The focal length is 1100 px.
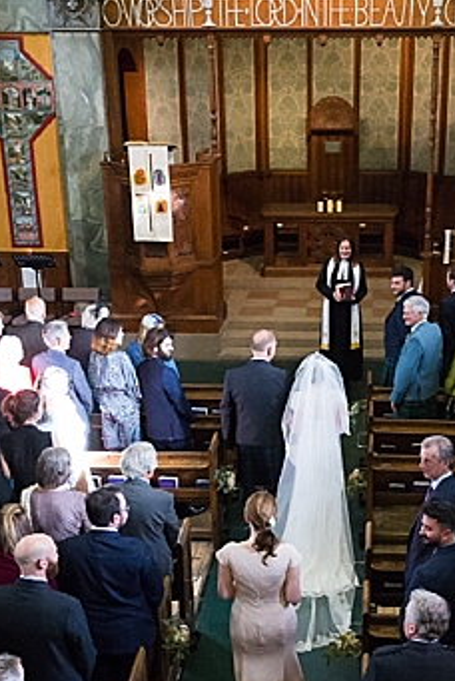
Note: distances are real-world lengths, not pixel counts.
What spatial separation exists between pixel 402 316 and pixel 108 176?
471cm

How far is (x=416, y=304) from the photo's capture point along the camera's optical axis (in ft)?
27.4

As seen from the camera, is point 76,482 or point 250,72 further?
point 250,72

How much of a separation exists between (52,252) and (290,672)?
835cm

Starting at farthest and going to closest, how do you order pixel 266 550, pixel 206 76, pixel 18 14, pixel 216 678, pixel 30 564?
1. pixel 206 76
2. pixel 18 14
3. pixel 216 678
4. pixel 266 550
5. pixel 30 564

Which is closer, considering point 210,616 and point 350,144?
point 210,616

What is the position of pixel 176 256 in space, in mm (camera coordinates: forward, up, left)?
(12483, 908, 554)

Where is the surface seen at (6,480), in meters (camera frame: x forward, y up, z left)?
(6.07, -0.77, 1.21)

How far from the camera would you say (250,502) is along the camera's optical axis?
544 centimetres

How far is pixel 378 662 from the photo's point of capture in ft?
14.0

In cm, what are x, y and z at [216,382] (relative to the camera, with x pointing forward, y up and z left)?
(1209, -47, 12)

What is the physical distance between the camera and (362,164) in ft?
57.1

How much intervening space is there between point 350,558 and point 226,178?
10.5m

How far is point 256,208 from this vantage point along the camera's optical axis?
17.5 m

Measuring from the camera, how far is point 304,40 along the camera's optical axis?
1705 cm

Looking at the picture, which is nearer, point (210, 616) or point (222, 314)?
point (210, 616)

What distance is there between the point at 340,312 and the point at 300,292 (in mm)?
4548

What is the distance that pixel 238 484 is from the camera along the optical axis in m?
8.70

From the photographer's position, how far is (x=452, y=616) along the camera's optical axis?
193 inches

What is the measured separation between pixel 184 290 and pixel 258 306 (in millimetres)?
1966

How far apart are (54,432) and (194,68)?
10529mm

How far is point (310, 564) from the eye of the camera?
24.3 feet

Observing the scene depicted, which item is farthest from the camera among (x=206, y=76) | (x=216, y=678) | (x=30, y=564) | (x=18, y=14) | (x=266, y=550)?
(x=206, y=76)
